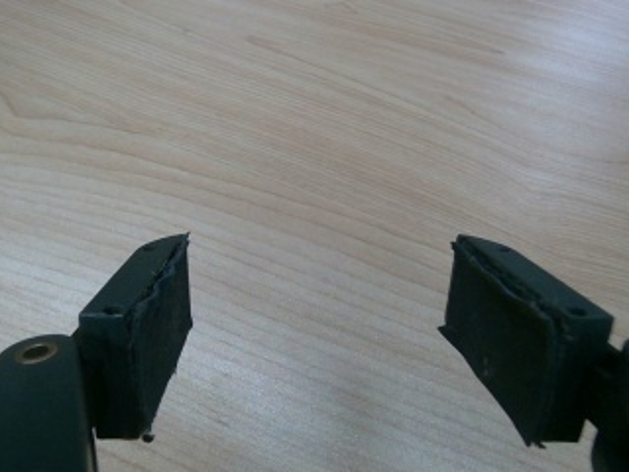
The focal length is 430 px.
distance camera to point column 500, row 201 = 19.7 centimetres
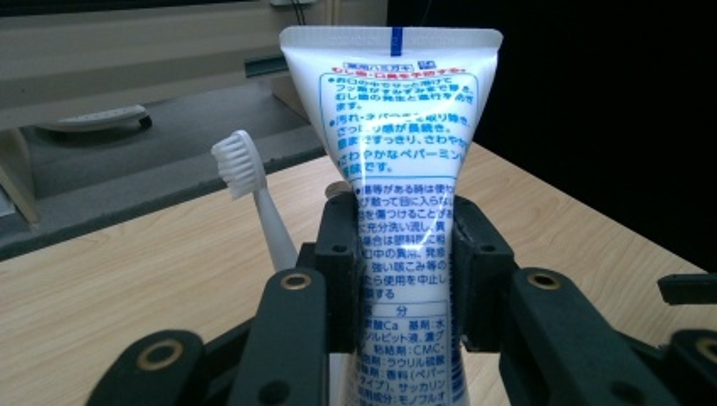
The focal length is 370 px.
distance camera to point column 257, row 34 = 128.7 centimetres
